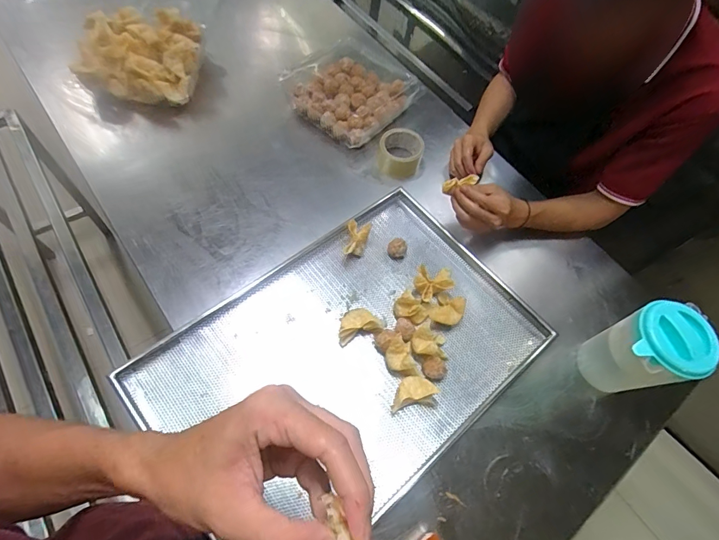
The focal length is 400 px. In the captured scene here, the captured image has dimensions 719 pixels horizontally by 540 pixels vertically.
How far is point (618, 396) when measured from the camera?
2.345 feet

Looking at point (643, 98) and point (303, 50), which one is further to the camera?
point (303, 50)

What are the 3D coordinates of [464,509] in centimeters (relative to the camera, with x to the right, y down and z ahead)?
(15.8, 36.2, 60.5)

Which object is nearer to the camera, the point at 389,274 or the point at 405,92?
the point at 389,274

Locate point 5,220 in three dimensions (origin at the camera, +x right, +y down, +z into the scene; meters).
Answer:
(-1.192, -0.166, 1.345)

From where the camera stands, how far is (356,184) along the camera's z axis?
2.854 ft

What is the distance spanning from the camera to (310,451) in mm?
216

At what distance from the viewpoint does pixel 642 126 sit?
0.724 meters

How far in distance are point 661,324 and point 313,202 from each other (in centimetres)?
63.4

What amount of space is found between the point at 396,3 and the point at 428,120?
999 mm

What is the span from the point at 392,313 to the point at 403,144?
409 mm

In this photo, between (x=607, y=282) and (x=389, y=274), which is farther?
(x=607, y=282)

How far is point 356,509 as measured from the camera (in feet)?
0.675

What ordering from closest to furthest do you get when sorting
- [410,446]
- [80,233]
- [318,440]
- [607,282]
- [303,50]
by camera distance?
[318,440]
[410,446]
[303,50]
[607,282]
[80,233]

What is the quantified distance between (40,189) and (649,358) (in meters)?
1.670

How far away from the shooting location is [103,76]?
0.871m

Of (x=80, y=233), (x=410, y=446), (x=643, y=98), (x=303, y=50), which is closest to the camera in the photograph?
(x=410, y=446)

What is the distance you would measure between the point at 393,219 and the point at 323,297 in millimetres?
223

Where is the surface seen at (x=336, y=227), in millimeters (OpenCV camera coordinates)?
(-45, -82, 775)

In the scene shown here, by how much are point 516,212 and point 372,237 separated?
279 mm

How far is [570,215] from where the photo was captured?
2.583 feet

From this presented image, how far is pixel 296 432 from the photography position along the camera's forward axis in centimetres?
21.9

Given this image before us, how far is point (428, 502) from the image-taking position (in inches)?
23.62
